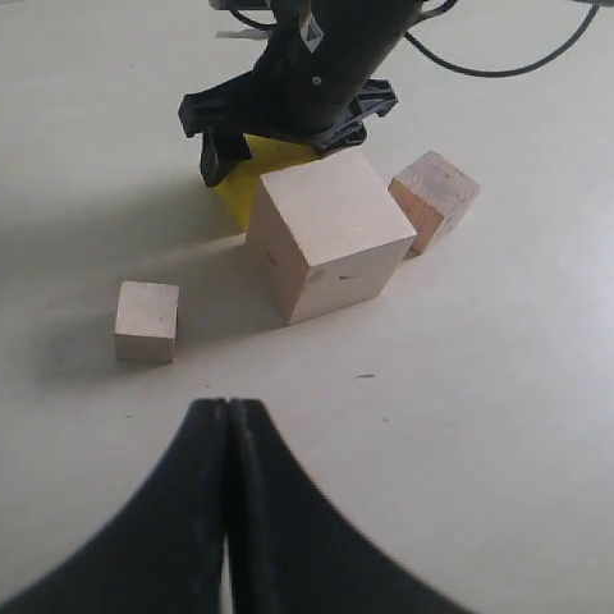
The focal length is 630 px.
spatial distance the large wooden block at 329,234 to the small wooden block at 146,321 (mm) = 129
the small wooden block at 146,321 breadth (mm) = 37
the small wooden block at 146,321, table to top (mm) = 40
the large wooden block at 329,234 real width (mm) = 98
